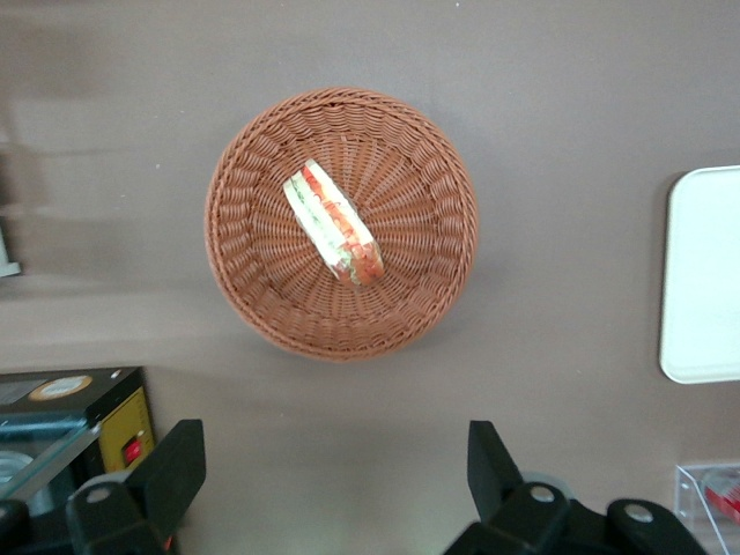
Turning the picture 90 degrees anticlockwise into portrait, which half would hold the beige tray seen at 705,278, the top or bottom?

Top

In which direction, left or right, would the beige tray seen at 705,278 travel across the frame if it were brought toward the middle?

Left

